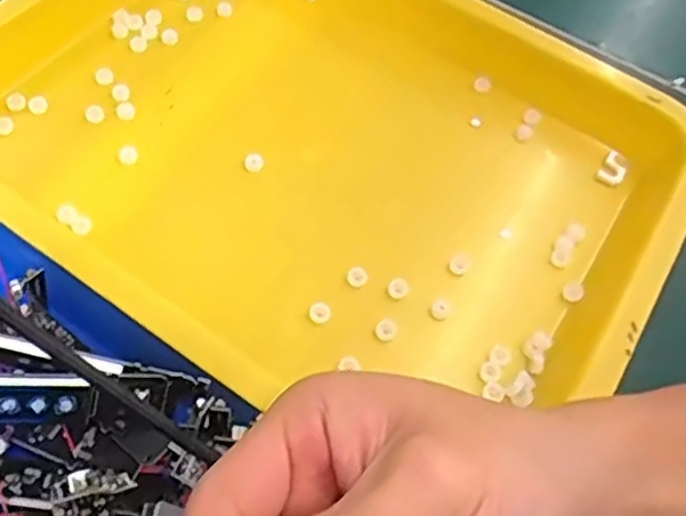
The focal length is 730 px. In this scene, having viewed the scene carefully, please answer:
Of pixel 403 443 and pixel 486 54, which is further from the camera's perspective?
pixel 486 54

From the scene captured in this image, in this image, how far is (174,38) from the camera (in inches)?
15.27

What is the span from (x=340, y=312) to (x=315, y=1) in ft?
0.664

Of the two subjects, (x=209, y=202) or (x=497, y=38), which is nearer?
(x=209, y=202)

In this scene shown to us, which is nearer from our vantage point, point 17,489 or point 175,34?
point 17,489

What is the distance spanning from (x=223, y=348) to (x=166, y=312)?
0.087ft

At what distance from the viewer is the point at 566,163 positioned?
39.6 cm

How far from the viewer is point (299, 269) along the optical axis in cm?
32.8

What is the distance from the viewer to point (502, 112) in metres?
0.407

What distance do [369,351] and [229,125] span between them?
0.139m

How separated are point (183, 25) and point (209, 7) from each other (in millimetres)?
21

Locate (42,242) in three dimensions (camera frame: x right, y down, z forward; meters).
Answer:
(-0.120, -0.006, 0.282)

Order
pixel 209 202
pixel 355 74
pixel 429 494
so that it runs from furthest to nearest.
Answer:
pixel 355 74 > pixel 209 202 > pixel 429 494

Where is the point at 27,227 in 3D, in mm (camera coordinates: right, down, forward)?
(-127, -12, 285)

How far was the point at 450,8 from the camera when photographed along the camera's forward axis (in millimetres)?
404

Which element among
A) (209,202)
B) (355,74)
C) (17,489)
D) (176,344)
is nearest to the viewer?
(17,489)

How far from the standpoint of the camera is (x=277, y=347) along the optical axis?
309 mm

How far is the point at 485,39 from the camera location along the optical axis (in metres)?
0.404

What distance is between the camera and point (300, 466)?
186 millimetres

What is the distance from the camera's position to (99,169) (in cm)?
33.7

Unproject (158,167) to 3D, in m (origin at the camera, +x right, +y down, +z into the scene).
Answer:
(-0.089, -0.044, 0.345)

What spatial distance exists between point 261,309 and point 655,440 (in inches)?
6.20

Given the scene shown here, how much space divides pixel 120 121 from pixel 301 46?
0.406 feet
